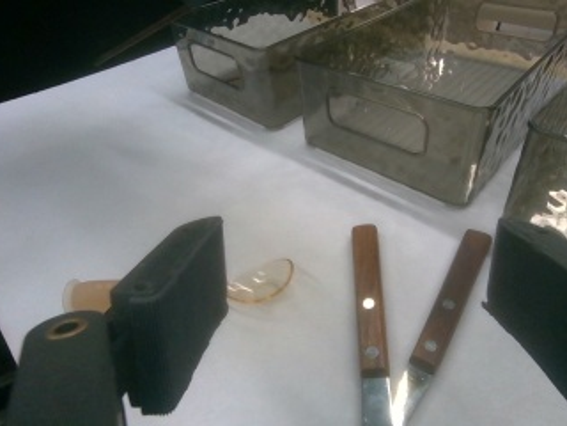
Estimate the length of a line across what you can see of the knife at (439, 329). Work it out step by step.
Physical span ≈ 1.4 cm
Endpoints: (425, 323), (452, 335)
Span in the image = √((452 - 425)² + (335 - 323)²) = 30 px
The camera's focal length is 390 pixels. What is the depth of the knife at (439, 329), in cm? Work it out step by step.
Distance from the camera = focal length · physical span / span in the image = 390 · 1.4 / 30 = 18.2 cm
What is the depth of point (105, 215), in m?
0.29
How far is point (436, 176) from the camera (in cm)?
26.0
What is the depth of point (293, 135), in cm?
35.3
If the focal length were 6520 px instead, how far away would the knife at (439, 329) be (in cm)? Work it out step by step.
Distance from the camera = focal length · physical span / span in the image = 6520 · 1.4 / 30 = 304.3 cm
